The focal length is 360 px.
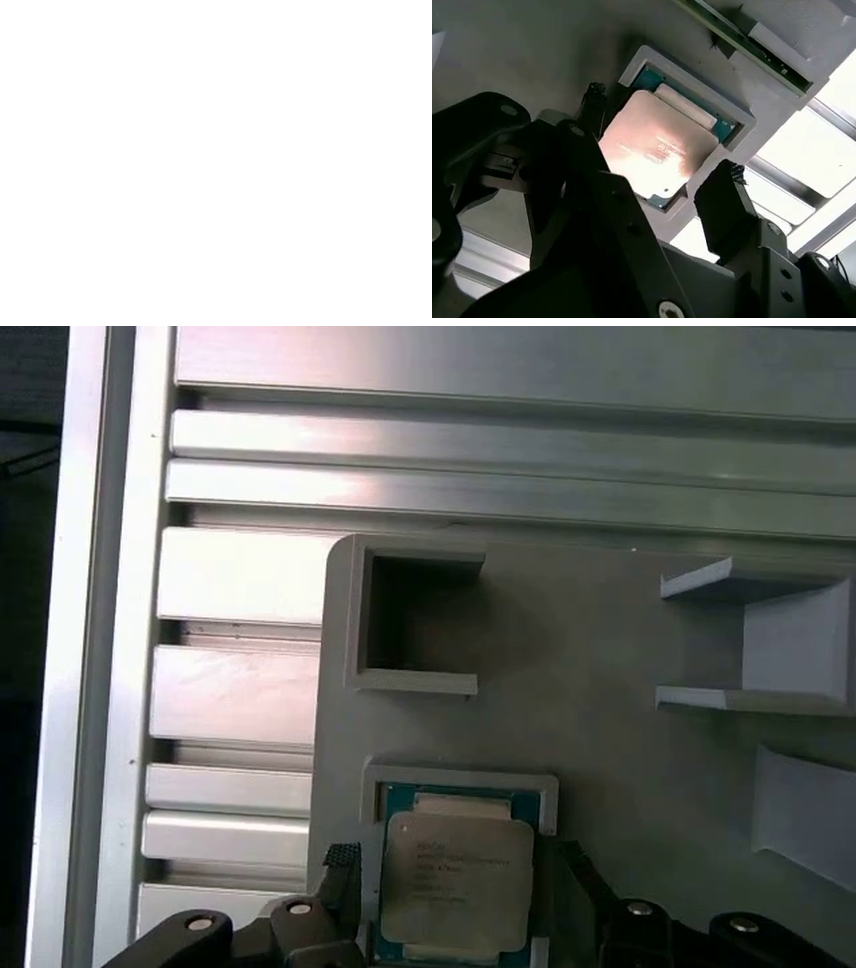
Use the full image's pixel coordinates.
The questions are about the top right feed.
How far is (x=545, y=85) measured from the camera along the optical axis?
5.94 inches

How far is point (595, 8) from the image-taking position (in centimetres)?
13.6

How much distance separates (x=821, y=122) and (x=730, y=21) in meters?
0.07

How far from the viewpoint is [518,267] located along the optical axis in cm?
21.8

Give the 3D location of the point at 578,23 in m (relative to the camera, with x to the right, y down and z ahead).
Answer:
(-0.025, -0.052, 0.138)

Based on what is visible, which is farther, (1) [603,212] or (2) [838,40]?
(2) [838,40]

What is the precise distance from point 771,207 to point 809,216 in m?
0.02

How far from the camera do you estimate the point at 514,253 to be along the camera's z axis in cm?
21.2

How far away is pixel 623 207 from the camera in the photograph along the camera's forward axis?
0.08m

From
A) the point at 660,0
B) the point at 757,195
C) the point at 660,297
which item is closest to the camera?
the point at 660,297

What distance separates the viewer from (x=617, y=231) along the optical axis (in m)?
0.07

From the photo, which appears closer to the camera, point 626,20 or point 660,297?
point 660,297

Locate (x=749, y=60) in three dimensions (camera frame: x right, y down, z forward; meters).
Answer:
(0.036, -0.033, 0.123)

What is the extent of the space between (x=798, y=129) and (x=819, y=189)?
40mm

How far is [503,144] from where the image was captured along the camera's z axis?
0.314ft

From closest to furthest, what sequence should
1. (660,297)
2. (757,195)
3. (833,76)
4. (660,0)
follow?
1. (660,297)
2. (660,0)
3. (833,76)
4. (757,195)

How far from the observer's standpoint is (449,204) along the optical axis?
67mm

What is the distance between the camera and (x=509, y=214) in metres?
0.19

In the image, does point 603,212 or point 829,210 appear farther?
point 829,210

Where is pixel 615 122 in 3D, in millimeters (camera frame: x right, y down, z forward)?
(-12, -15, 144)

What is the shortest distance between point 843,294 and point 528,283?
0.08 m

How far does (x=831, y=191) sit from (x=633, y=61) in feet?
0.43

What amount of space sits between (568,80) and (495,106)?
0.174ft
